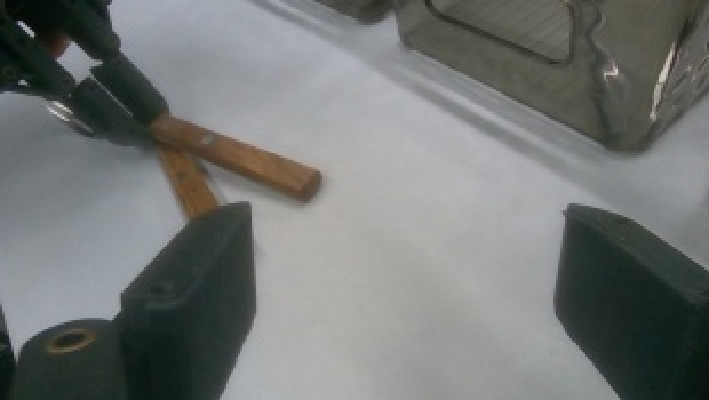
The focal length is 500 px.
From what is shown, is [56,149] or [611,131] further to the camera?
[56,149]

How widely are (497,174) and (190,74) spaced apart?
8.20 inches

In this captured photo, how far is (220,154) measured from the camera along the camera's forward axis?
236mm

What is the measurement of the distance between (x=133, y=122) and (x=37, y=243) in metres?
0.076

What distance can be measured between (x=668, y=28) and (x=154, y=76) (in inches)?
11.27

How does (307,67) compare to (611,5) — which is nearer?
(611,5)

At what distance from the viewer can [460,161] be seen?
22.3cm

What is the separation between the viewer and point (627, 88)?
0.183 meters

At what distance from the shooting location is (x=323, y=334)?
7.18 inches

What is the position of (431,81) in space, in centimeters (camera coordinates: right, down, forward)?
(4.1, -6.3, 26.3)

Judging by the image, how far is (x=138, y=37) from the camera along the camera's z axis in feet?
1.198

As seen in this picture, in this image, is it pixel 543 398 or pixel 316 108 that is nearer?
pixel 543 398

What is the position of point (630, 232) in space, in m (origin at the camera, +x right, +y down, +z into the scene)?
(0.048, 0.006, 0.085)

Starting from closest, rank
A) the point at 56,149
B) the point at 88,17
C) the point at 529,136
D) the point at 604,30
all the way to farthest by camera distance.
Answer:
the point at 604,30 → the point at 529,136 → the point at 88,17 → the point at 56,149

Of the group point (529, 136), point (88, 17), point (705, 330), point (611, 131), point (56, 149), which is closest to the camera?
point (705, 330)

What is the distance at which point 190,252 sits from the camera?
77mm

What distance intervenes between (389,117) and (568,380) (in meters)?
0.147

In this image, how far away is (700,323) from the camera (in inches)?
2.58

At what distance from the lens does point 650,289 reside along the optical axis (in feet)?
0.240

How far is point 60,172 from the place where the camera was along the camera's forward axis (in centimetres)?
28.0

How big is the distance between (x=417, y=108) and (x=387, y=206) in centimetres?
6.5

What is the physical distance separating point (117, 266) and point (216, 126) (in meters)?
0.092

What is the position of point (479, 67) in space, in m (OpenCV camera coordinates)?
(0.061, -0.065, 0.243)
